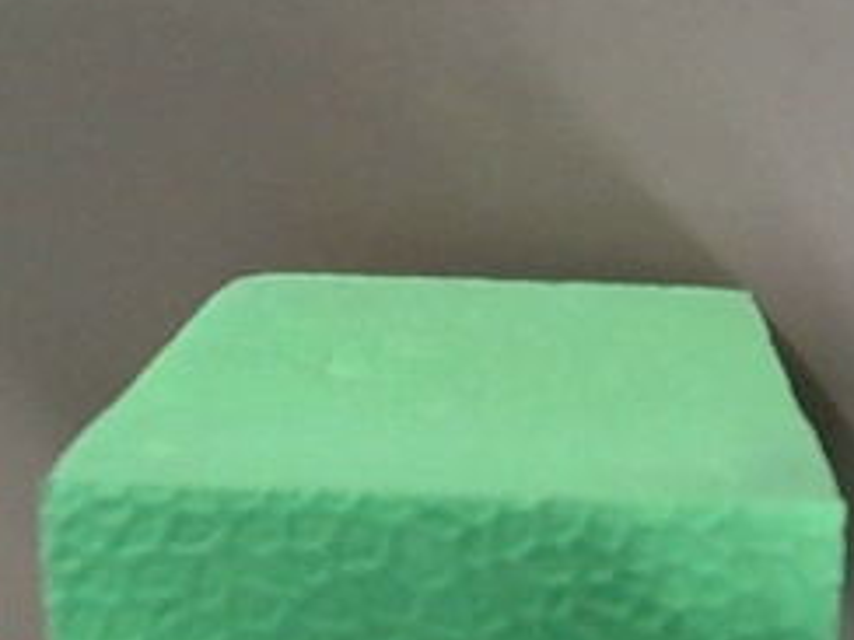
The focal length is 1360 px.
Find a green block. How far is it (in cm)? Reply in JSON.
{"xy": [442, 578], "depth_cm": 10.7}
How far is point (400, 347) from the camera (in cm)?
13.7
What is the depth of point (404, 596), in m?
0.107
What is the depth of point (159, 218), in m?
0.175
